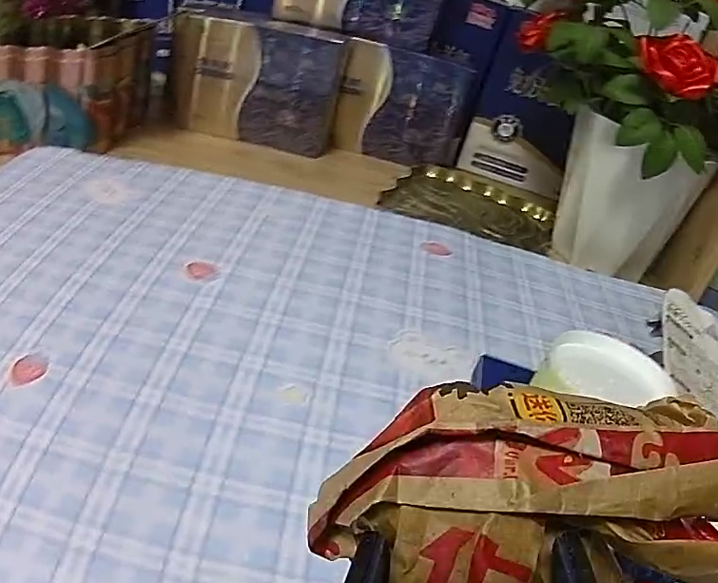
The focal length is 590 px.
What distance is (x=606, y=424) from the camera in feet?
0.396

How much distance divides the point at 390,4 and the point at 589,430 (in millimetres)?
702

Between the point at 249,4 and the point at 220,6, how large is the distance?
4.4 cm

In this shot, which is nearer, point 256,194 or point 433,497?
point 433,497

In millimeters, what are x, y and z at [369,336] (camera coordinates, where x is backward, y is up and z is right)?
(-420, -32, 7)

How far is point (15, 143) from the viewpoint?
2.066 feet

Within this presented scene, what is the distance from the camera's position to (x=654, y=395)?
26.2cm

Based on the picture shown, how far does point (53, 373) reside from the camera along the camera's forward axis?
326mm

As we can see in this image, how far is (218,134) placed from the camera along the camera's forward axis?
2.557 feet

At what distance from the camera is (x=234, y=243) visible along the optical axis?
1.608ft

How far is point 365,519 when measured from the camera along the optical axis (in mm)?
118

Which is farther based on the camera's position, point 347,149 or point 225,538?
point 347,149

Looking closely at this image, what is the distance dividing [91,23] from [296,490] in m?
0.770

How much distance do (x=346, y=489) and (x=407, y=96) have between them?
2.321ft

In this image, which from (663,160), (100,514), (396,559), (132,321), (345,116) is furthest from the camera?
(345,116)

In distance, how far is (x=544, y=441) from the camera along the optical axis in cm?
11.7

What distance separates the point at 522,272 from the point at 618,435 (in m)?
0.458

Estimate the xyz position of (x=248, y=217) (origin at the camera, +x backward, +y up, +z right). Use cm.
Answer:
(-53.6, 7.0, -10.3)

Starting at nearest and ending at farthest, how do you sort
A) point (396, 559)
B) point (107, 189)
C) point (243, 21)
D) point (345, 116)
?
point (396, 559), point (107, 189), point (243, 21), point (345, 116)

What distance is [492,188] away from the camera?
2.615 ft

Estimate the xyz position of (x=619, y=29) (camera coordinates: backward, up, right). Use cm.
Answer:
(-50.0, 27.2, 24.1)

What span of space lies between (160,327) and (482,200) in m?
0.514

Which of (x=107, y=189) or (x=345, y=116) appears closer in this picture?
(x=107, y=189)
